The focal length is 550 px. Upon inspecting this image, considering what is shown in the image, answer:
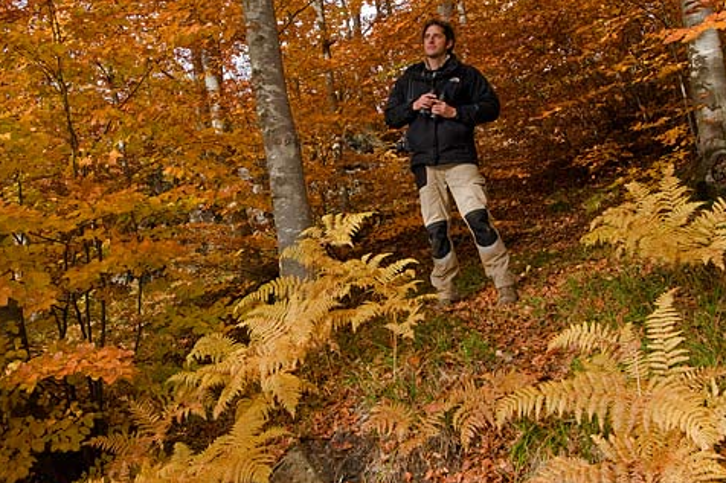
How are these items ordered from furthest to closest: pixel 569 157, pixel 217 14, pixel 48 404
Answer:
1. pixel 569 157
2. pixel 217 14
3. pixel 48 404

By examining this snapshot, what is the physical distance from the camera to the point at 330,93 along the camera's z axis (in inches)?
292

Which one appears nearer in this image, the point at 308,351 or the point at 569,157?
the point at 308,351

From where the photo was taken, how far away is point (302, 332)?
13.4 ft

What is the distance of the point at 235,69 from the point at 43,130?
15.5 feet

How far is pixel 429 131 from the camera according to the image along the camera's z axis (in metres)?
4.76

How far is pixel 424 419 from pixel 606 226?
2.33 m

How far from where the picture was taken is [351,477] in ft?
12.4

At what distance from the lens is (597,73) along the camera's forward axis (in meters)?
7.82

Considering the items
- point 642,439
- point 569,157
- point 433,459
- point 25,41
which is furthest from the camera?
point 569,157

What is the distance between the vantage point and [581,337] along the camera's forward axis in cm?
343

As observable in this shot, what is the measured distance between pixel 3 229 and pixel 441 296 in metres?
3.62

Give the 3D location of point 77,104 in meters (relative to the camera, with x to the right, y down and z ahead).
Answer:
(-2.60, -1.25, 4.82)

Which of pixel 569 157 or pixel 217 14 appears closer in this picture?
pixel 217 14

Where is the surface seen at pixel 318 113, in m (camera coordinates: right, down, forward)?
(-0.58, -1.65, 6.94)

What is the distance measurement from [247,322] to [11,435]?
2.39m

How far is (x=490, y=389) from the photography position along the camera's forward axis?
3.64m

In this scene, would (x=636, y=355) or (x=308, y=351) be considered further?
(x=308, y=351)

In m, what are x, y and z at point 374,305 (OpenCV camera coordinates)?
(0.08, 0.47, 4.20)

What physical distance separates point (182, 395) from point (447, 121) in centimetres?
318

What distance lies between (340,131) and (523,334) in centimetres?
374

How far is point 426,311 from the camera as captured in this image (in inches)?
202

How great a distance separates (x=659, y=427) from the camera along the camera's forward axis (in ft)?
9.36
